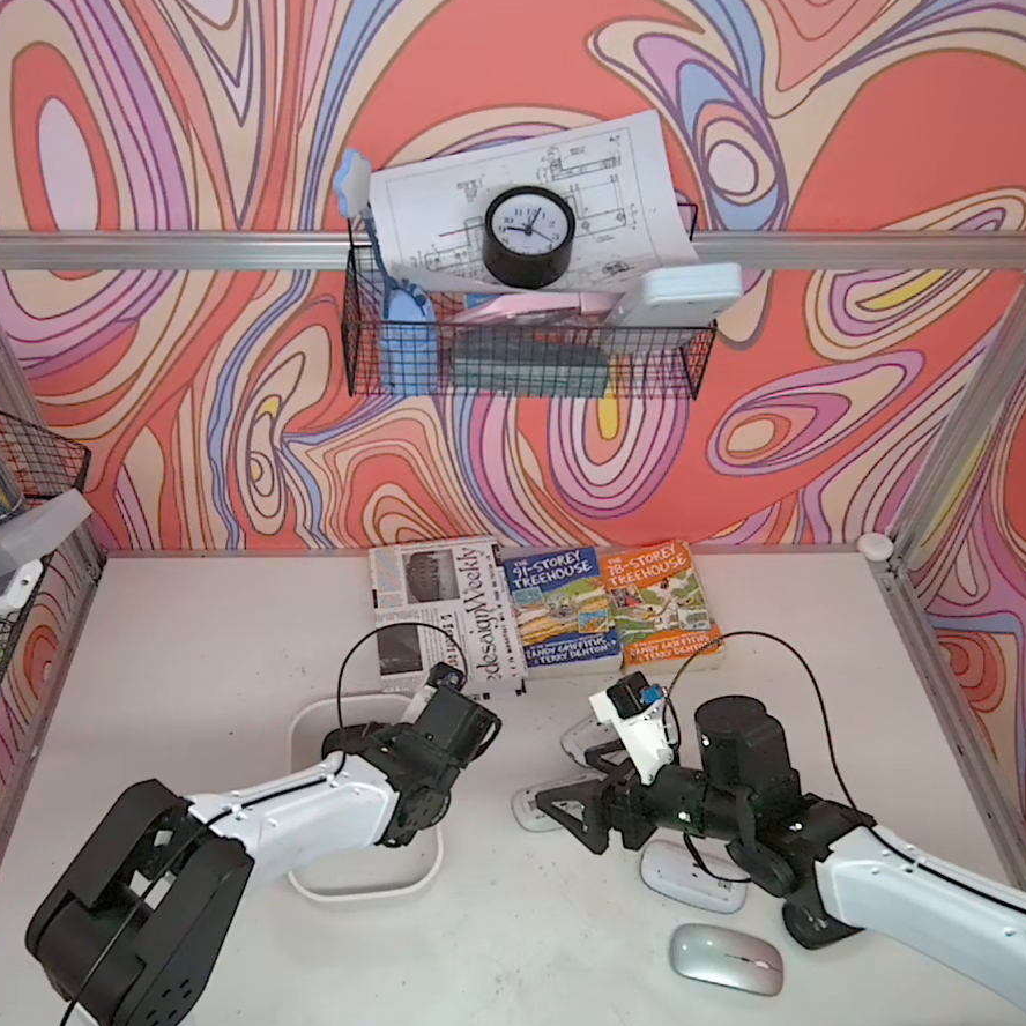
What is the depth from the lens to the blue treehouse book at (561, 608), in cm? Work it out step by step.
Physical size ≈ 12.6 cm
Edge pixels: (515, 617), (607, 598)
Size in pixels = sqrt((607 - 515)^2 + (617 - 598)^2) = 94 px
Focal length ≈ 850 px
Distance from the camera = focal length * physical size / size in pixels = 850 * 12.6 / 94 = 113.9 cm
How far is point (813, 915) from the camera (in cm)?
62.7
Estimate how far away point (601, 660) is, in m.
1.068
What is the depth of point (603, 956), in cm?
86.8
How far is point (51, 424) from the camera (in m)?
1.089
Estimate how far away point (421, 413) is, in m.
1.096
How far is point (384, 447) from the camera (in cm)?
112.9
